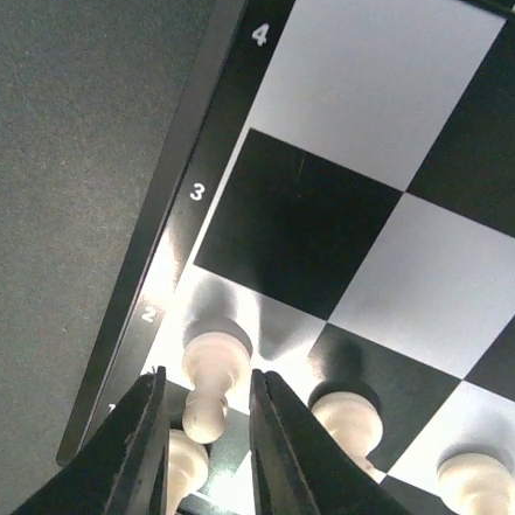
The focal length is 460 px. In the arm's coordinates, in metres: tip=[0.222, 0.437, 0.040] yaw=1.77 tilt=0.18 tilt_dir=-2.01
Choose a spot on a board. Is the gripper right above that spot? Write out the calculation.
Board: at (371, 208)
Where the gripper would land: (208, 395)
Error right in the picture ~ 0.030 m
Error up in the picture ~ 0.039 m
Picture right, in the arm's axes = (cos(yaw), sin(yaw)) = (cos(1.77), sin(1.77)) = (-0.198, 0.980)
Picture up, in the arm's axes = (-sin(yaw), cos(yaw)) = (-0.980, -0.198)
Move = error right * picture right + error up * picture up = 0.030 * (-0.198, 0.980) + 0.039 * (-0.980, -0.198) = (-0.044, 0.022) m
Goal = tip + move = (0.222, 0.437) + (-0.044, 0.022) = (0.178, 0.459) m
Distance to move = sqrt((-0.044)**2 + 0.022**2) = 0.049 m
Lined up (within 0.02 m)? 0.049 >= 0.02, so no
